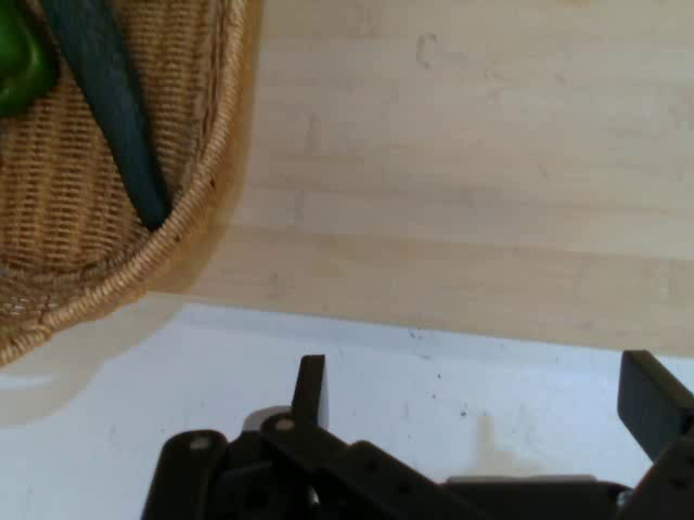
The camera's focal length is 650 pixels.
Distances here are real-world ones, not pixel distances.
Q1. How much distance lies between the spot at pixel x=613, y=260 and the spot at pixel x=459, y=436, point to point? Don't use digits.
A1. one hundred twenty-six millimetres

Q2. How far into the scene is the spot at pixel x=534, y=59, counting from the camera? Don't use digits.
A2. three hundred eighty-four millimetres

Q3. How far from the camera would you say the spot at pixel x=613, y=260 is? Don't use digits.
A3. three hundred fifty-seven millimetres

Q4. What's the depth to the spot at pixel x=204, y=306? Don't use digits.
A4. three hundred ninety-three millimetres

Q5. For this image, determine the depth of the spot at pixel x=227, y=42. Don't use digits.
A5. three hundred twenty-seven millimetres

Q6. is the spot at pixel x=4, y=398 further away than 850 millimetres from cam
A6. no

